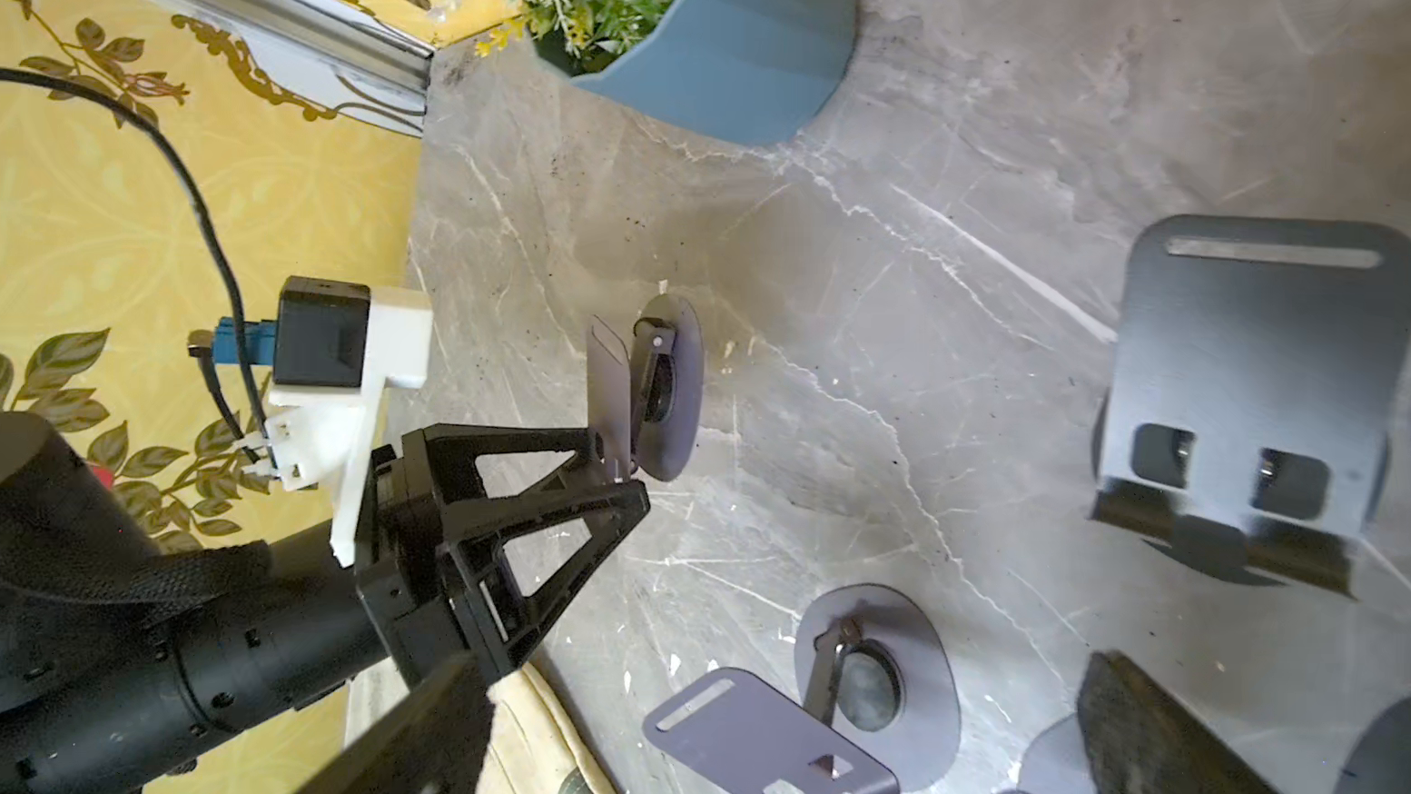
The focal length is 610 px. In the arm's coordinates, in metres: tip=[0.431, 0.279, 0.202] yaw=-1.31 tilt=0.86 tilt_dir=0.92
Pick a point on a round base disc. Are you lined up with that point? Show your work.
Round base disc: pixel (914, 742)
Going straight down, the gripper lands at: (1054, 550)
Offset right in the image ≈ -0.064 m
Offset up in the image ≈ -0.082 m
Image right, in the arm's axes = (cos(yaw), sin(yaw)) = (cos(-1.31), sin(-1.31)) = (0.258, -0.966)
Image up, in the arm's axes = (-sin(yaw), cos(yaw)) = (0.966, 0.258)
Move = offset right * image right + offset up * image up = -0.064 * (0.258, -0.966) + (-0.082) * (0.966, 0.258) = (-0.096, 0.041) m
Goal = tip + move = (0.431, 0.279) + (-0.096, 0.041) = (0.335, 0.320) m
Distance to move = sqrt((-0.096)^2 + 0.041^2) = 0.104 m
Lined up (within 0.02 m)? 0.104 >= 0.02, so no
